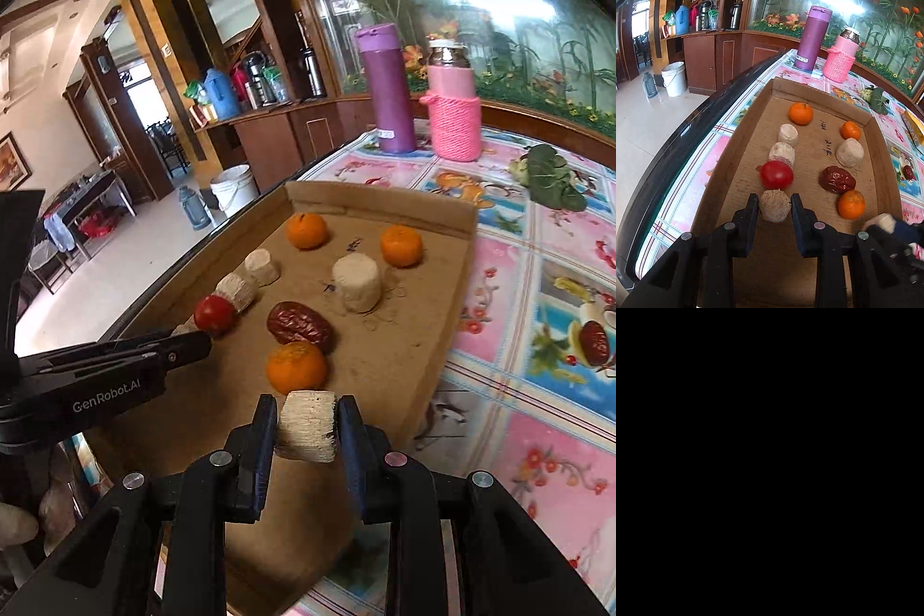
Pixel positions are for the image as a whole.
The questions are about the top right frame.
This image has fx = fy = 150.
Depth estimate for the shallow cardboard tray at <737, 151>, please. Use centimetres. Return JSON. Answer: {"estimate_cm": 15.2}
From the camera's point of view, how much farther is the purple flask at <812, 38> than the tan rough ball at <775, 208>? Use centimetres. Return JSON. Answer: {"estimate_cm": 18.6}
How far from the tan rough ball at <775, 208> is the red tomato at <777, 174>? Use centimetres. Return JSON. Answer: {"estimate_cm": 3.1}
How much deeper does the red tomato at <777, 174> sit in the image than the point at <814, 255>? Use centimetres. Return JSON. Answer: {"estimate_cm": 6.6}
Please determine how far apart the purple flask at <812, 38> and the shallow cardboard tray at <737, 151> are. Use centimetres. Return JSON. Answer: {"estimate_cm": 38.2}
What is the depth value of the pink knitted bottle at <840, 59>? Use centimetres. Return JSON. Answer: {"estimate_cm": 30.9}
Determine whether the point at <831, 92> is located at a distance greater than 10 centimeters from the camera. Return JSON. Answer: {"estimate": true}
